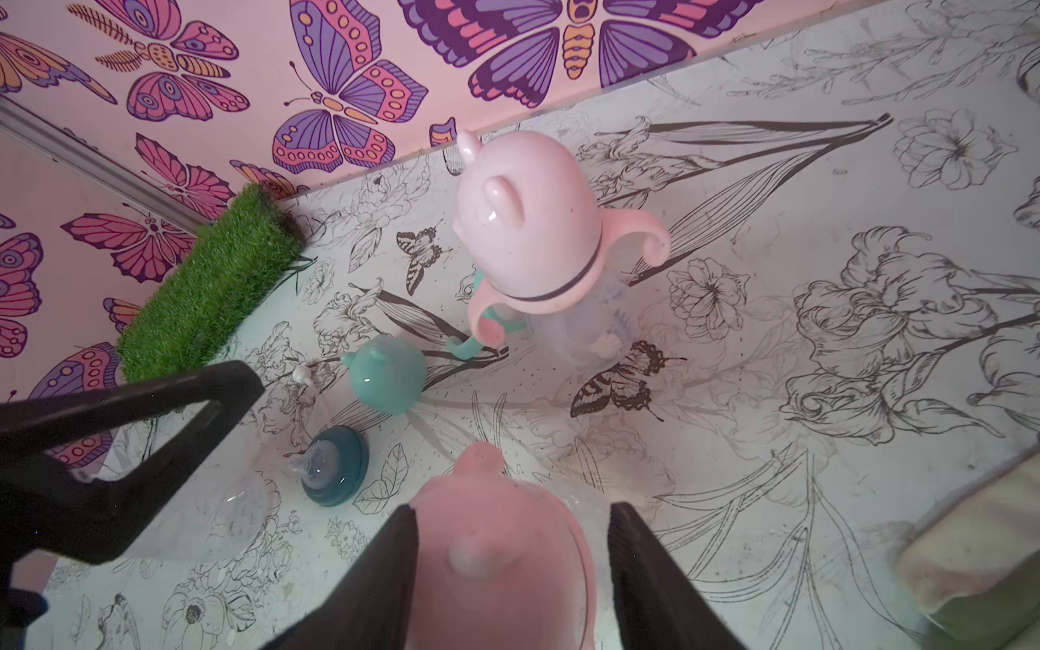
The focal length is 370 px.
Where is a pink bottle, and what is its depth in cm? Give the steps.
Location: (536, 231)
Endpoints: (497, 137), (579, 300)
Size in pixels = √((579 - 497)² + (300 - 137)²) = 182 px
Actual size ≈ 8.1 cm
Distance = focal length × actual size / size in pixels = 370 × 8.1 / 182 = 16.5 cm
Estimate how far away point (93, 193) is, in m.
0.621
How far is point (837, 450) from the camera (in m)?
0.215
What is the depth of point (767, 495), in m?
0.220
